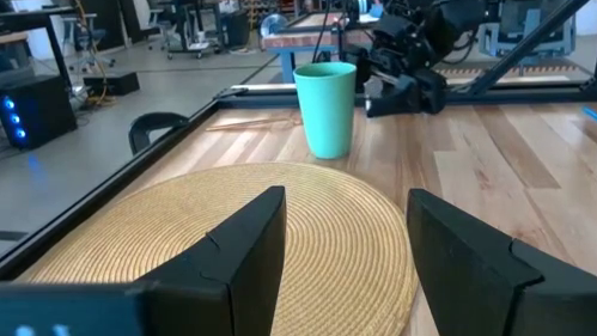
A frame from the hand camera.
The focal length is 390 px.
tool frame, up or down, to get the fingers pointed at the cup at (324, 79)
down

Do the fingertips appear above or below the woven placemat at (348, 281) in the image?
above

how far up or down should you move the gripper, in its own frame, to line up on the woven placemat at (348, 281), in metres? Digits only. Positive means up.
-0.166

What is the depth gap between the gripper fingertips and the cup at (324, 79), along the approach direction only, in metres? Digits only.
0.393

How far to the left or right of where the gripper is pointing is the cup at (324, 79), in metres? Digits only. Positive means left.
0.004

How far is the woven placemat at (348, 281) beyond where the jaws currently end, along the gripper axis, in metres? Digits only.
0.168

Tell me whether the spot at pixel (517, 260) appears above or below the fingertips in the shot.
below

